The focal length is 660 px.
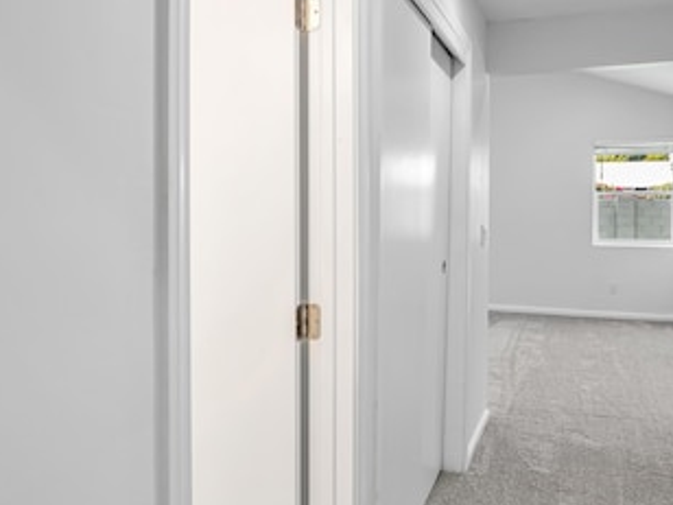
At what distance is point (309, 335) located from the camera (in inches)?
64.7

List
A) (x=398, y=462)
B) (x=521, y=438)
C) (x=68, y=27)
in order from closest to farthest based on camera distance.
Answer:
(x=68, y=27)
(x=398, y=462)
(x=521, y=438)

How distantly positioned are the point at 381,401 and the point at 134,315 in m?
1.32

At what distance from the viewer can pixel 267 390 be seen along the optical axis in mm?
1652

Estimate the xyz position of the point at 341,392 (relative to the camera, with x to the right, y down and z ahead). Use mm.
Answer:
(9, 341, 1649)

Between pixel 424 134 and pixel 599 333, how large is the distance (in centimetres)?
488

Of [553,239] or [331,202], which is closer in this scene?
[331,202]

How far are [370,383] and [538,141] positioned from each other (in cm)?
656

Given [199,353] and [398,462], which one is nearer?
[199,353]

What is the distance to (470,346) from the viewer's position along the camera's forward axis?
368cm

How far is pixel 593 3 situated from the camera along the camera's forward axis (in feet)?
12.1

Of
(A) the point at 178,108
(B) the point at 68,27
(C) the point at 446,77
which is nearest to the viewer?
(B) the point at 68,27

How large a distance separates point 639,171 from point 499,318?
2250 mm

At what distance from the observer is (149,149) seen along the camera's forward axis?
86 cm

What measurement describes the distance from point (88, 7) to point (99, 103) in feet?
0.36

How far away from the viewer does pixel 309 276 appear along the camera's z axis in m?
1.65

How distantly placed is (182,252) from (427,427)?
2146mm

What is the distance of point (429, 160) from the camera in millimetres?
2640

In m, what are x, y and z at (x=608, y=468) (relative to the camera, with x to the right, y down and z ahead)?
(1.33, 1.05, 3.37)

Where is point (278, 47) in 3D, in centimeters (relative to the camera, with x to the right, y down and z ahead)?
(-14, -49, 156)

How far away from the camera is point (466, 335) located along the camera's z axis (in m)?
3.54

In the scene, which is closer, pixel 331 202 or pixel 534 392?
pixel 331 202

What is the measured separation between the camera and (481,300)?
391 cm
